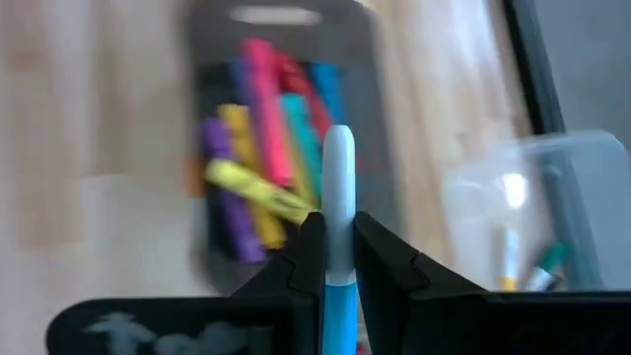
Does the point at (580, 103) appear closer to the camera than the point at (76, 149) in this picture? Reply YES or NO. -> NO
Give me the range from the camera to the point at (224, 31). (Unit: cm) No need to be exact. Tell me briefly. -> The distance from the camera to the point at (224, 31) is 29 centimetres.
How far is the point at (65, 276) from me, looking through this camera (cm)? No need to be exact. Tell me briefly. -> Relative to the camera, the point at (65, 276) sits at a depth of 24 centimetres.
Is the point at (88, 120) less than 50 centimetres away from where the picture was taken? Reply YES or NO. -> YES
